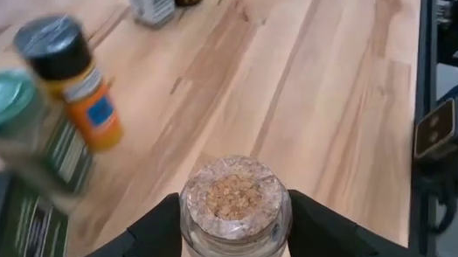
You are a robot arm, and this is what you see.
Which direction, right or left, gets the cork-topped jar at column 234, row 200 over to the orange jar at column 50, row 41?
Left.
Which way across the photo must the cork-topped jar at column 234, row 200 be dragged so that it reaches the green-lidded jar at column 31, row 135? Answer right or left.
Left.
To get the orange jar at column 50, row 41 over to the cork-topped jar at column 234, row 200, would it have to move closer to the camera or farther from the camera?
Closer.
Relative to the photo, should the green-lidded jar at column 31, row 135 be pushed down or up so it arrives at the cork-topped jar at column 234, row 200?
Down.
